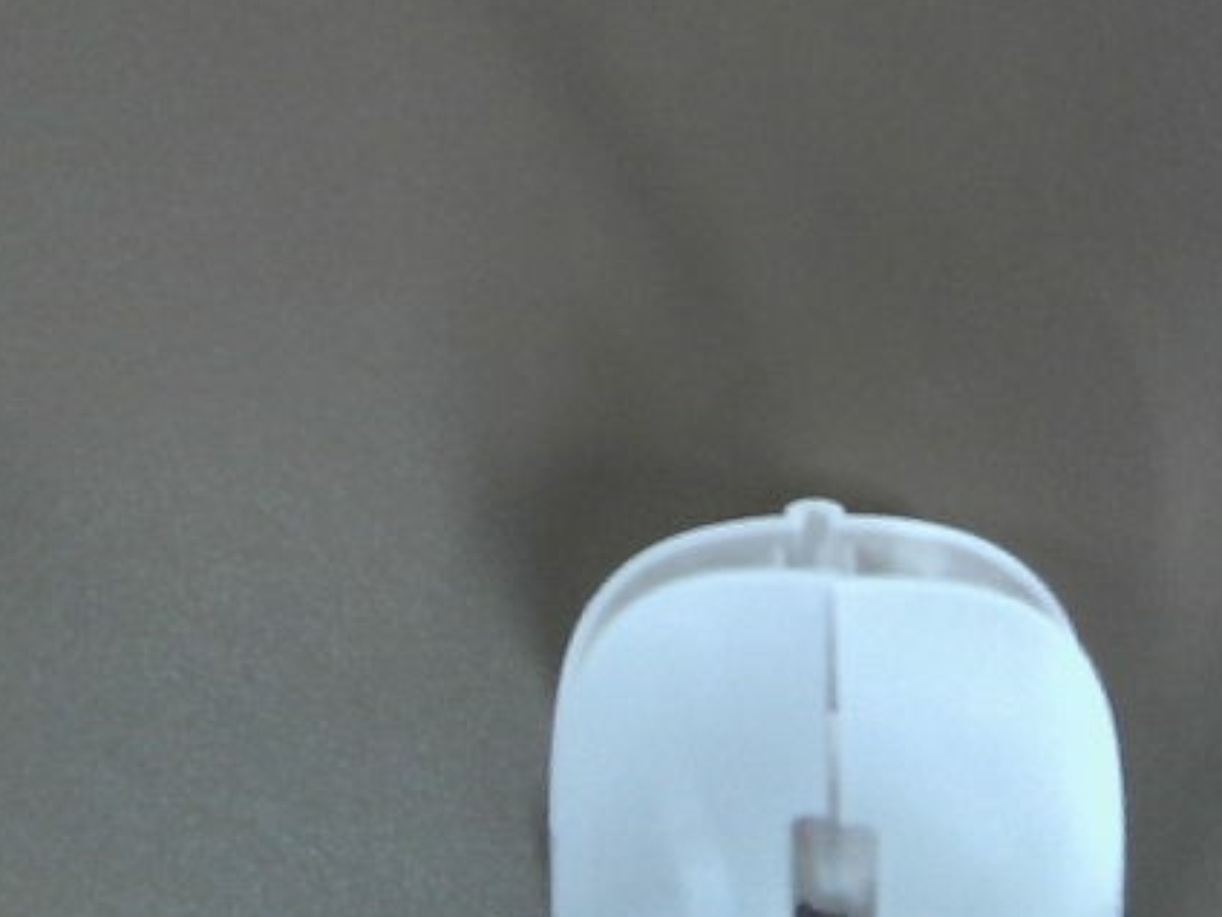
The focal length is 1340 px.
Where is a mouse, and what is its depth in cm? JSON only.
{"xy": [840, 733], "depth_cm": 11.9}
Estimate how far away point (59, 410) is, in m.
0.145
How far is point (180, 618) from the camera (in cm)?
14.9
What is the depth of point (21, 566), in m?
0.147
